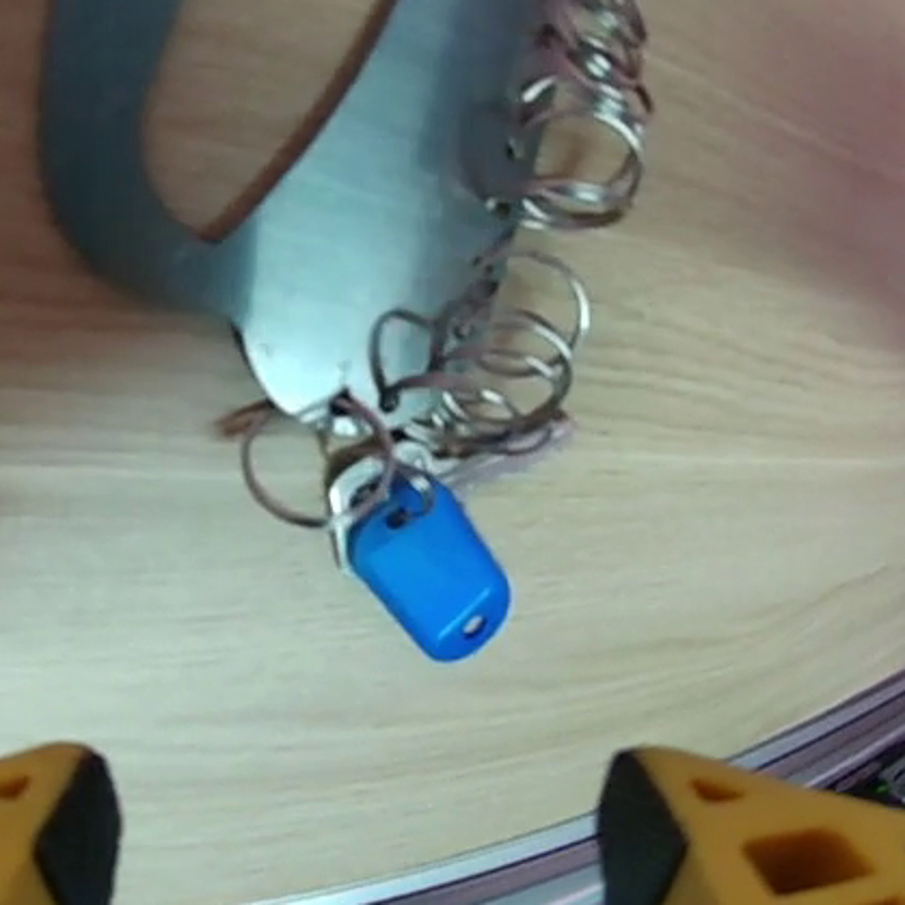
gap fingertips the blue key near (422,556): 6.2cm.
